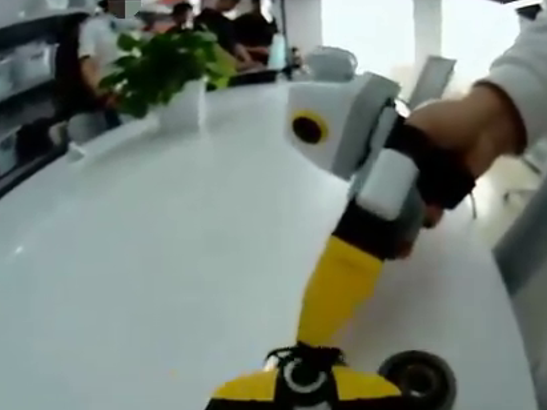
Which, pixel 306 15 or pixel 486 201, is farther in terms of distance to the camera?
pixel 306 15

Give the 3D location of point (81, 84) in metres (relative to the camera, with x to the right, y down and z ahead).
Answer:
(-0.978, -0.641, 1.102)

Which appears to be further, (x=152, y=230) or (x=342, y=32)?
(x=342, y=32)

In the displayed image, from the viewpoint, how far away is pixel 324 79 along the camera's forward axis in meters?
0.177

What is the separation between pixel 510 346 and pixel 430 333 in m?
0.059

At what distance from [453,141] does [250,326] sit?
179 millimetres

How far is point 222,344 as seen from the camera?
152 millimetres

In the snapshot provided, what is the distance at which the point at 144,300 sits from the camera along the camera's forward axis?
0.191m

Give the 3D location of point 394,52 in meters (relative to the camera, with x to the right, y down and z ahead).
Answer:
(2.052, -2.793, 4.184)

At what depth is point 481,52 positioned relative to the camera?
3429 mm

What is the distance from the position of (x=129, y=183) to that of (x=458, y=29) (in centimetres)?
555.0

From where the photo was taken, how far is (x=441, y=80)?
0.768 metres

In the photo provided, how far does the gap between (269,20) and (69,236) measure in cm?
205.4

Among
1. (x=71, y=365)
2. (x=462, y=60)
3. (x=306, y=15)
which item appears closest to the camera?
(x=71, y=365)

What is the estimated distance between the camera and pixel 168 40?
583 mm

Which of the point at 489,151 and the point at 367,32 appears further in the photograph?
the point at 367,32

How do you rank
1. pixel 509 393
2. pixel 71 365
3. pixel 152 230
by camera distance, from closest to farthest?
1. pixel 509 393
2. pixel 71 365
3. pixel 152 230

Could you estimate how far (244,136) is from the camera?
56.6 centimetres

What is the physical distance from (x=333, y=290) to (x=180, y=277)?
13.9 centimetres

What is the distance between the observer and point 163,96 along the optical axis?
62.5 centimetres

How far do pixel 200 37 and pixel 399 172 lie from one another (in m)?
0.689

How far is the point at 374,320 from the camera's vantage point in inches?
6.08

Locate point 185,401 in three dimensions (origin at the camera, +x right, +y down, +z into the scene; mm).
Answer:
(-50, 102, 119)
